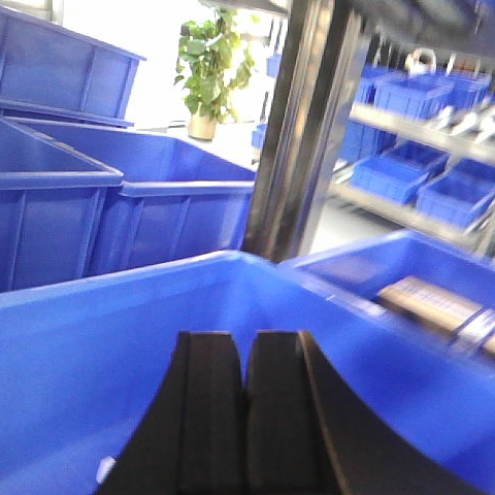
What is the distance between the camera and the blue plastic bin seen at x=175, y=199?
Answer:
29.2 inches.
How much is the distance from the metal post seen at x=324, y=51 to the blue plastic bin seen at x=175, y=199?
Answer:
11.4 inches.
